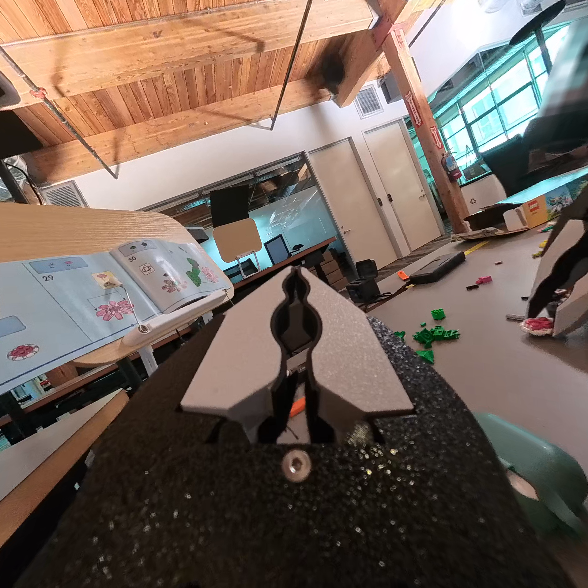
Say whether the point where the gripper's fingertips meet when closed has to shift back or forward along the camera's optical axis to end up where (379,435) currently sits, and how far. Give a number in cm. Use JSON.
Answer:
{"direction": "back", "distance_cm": 9.3}

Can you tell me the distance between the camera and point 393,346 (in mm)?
82

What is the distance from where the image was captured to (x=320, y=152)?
4.289 meters

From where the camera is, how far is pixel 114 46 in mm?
2240

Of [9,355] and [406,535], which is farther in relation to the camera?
[9,355]

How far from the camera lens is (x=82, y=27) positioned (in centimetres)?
213.6

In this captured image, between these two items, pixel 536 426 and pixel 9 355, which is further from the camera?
pixel 9 355

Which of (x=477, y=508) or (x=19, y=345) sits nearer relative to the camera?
(x=477, y=508)

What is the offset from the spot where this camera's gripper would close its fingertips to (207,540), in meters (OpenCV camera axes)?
(-0.014, 0.056, -0.112)

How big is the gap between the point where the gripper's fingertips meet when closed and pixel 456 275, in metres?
0.464

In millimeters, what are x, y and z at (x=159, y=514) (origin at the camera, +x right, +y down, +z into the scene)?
(-24, 39, 43)

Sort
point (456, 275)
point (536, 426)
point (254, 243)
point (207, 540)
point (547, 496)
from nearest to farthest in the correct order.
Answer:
point (207, 540), point (547, 496), point (536, 426), point (456, 275), point (254, 243)

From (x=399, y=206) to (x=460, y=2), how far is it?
2.791 metres

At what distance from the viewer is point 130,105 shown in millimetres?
3057

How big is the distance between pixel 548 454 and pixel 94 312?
1.327ft

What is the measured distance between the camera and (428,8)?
370.9 cm

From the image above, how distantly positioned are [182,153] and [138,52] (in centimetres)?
133.0

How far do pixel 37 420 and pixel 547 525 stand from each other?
2149mm

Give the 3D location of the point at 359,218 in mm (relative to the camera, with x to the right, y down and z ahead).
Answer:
(1208, -1382, 4516)

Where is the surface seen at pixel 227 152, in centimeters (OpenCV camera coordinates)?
(-102.2, -217.8, 378.6)

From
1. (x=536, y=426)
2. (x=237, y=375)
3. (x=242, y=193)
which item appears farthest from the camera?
(x=242, y=193)

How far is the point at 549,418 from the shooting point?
160 millimetres

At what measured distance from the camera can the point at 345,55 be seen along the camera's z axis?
3775 mm

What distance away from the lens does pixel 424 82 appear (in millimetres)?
4268

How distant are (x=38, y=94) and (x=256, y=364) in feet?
10.356

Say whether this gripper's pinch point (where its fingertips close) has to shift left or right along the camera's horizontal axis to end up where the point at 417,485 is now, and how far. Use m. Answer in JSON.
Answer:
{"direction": "right", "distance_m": 0.023}

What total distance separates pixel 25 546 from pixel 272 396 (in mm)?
399
